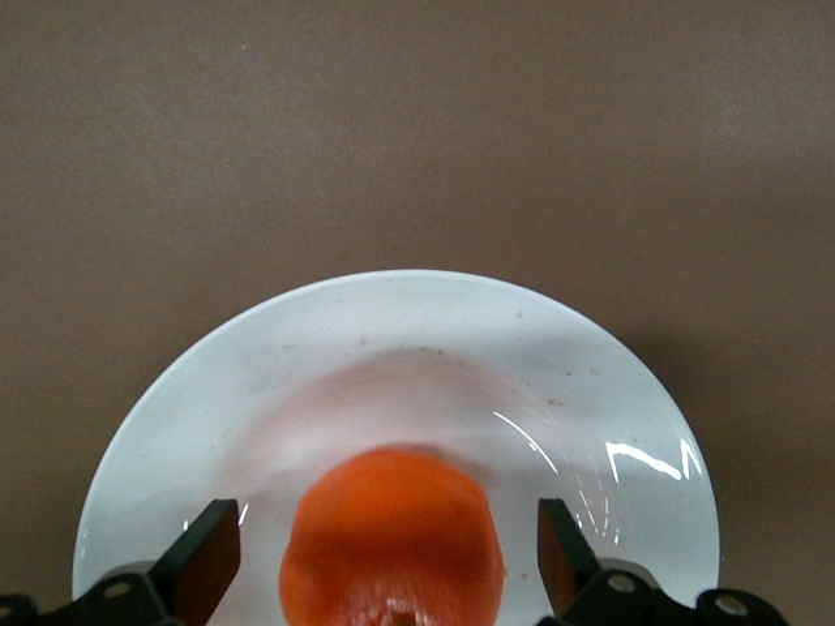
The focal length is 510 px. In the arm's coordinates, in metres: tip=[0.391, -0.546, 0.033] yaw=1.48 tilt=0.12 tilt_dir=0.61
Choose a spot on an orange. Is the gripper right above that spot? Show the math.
Orange: at (393, 537)
Spot straight below the gripper: (390, 509)
Offset right in the image: about 0.000 m
Offset up in the image: about -0.004 m
Image right, in the arm's axes = (cos(yaw), sin(yaw)) = (cos(1.48), sin(1.48)) = (0.091, 0.996)
Image up, in the arm's axes = (-sin(yaw), cos(yaw)) = (-0.996, 0.091)
Move = offset right * image right + offset up * image up = 0.000 * (0.091, 0.996) + (-0.004) * (-0.996, 0.091) = (0.004, 0.000) m
Target = tip + move = (0.391, -0.546) + (0.004, 0.000) = (0.395, -0.546) m
Distance to move = sqrt(0.004^2 + 0.000^2) = 0.004 m
Lined up (within 0.02 m)? 0.004 < 0.02, so yes
